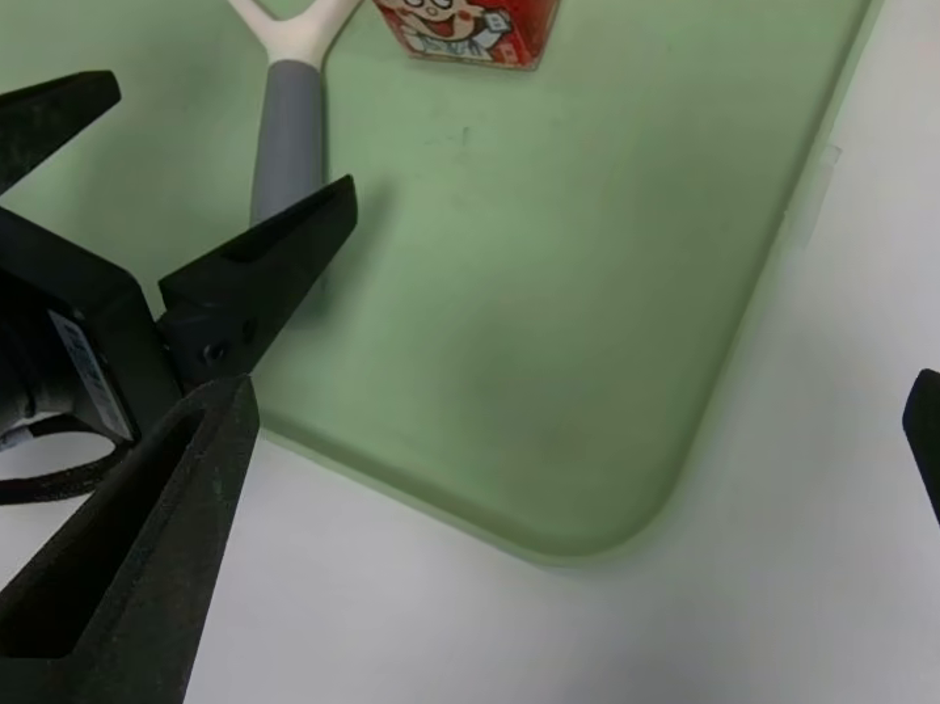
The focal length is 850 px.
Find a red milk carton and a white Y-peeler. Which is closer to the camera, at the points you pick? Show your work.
Red milk carton: at (466, 5), depth: about 24.2 cm
White Y-peeler: at (291, 163), depth: about 27.4 cm
Compare the depths: 24.2 < 27.4
Answer: red milk carton
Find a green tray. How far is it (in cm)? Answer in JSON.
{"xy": [501, 359], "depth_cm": 26.0}
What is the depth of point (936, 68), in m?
0.232
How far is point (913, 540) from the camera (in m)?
0.219
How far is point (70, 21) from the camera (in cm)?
33.7
